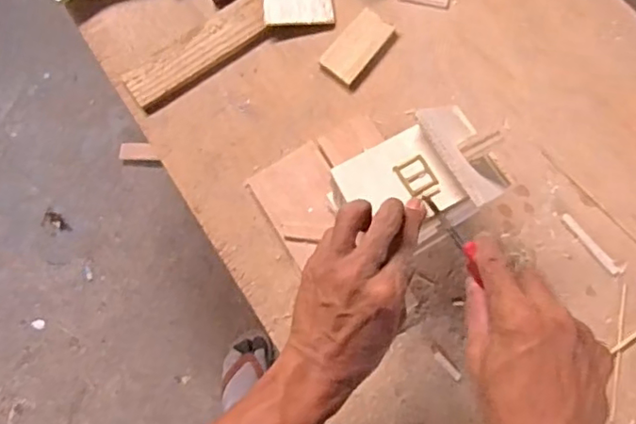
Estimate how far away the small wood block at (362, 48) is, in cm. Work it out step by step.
Endpoints: (381, 17), (332, 76)
Physical size ≈ 8.6 cm
Apparent size = √((381 − 332)² + (76 − 17)²) = 77 px
Focal length ≈ 600 px
Depth = focal length × physical size ÷ apparent size = 600 × 8.6 ÷ 77 = 67.0 cm
